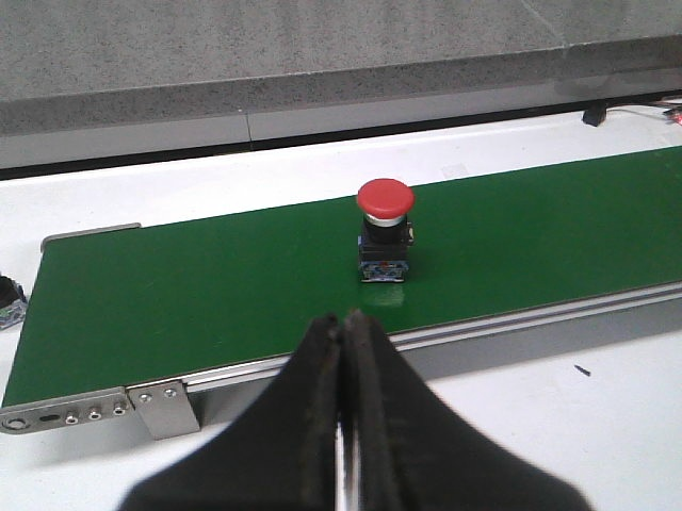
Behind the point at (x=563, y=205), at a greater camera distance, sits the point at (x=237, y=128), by 16.2 centimeters.
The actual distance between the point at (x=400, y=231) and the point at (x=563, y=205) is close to 17.6 centimeters.
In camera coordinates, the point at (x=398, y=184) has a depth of 34.4 centimeters.
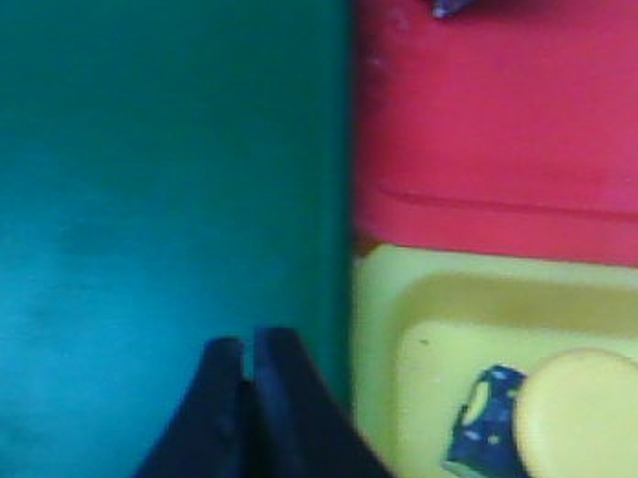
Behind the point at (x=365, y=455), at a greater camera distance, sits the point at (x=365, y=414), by 17.0 centimeters.
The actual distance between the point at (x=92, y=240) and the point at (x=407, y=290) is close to 9.9 centimeters.
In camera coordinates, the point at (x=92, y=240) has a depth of 22.0 centimeters.
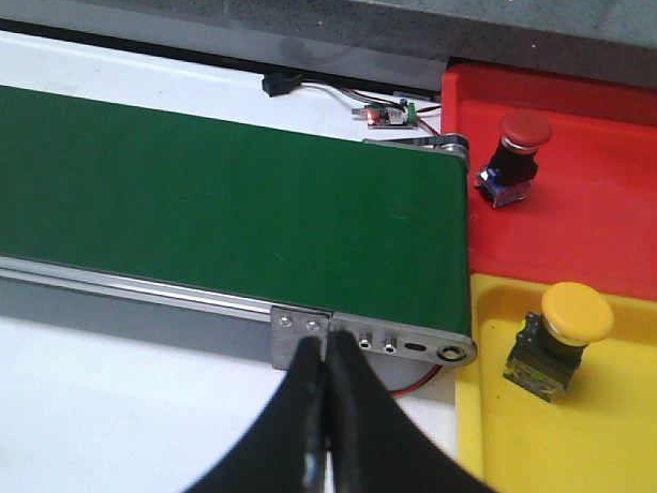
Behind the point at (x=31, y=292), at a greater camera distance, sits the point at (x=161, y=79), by 16.8 centimeters.
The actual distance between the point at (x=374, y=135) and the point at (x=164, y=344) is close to 27.6 centimeters.
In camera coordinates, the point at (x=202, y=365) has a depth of 33.8 centimeters.
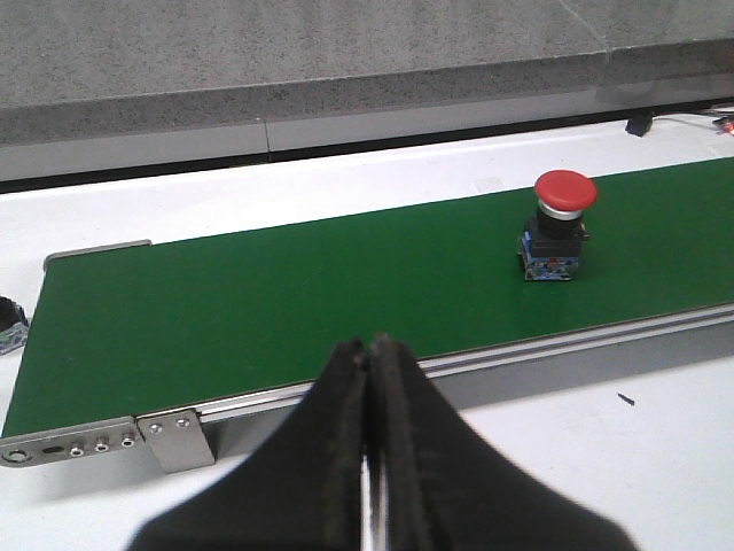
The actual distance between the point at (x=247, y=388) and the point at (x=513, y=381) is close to 19.9 centimeters.
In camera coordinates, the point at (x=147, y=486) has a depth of 37.0 centimeters.
